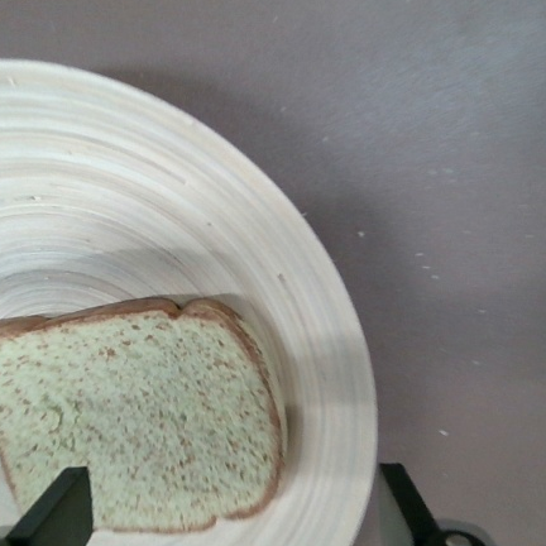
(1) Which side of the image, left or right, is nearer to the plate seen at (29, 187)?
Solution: left
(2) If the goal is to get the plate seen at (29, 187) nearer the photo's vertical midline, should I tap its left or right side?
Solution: left
